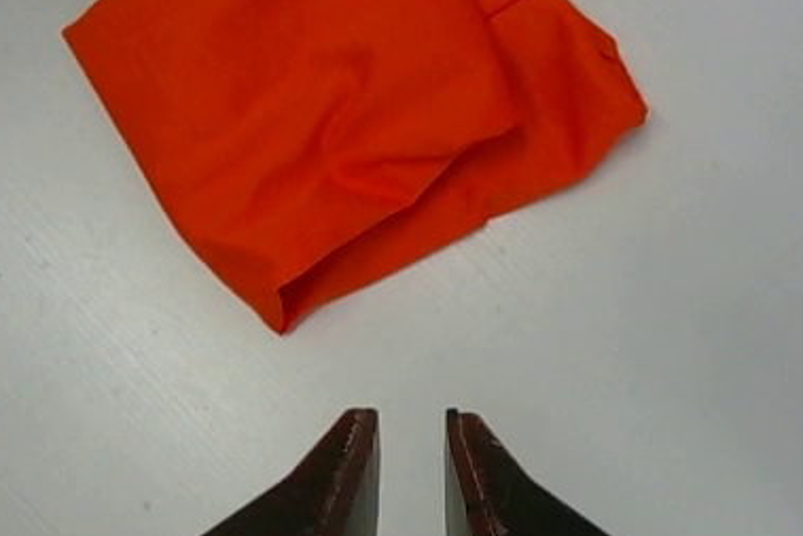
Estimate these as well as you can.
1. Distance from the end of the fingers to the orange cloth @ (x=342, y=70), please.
Something like 29.3 cm.
